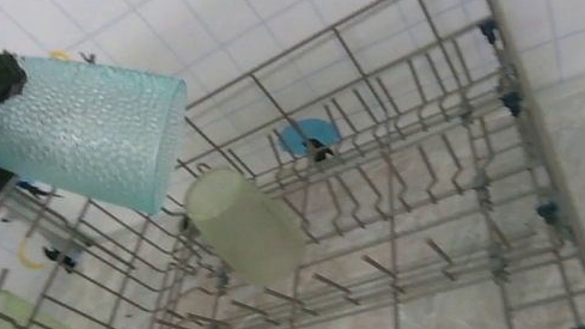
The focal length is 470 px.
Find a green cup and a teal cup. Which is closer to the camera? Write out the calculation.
Green cup: pixel (248, 224), depth ~ 41.5 cm
Teal cup: pixel (83, 128), depth ~ 21.8 cm
Comparison: 21.8 < 41.5
Closer: teal cup
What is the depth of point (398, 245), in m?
0.474
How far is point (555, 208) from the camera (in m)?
0.276
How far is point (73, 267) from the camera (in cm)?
90.5
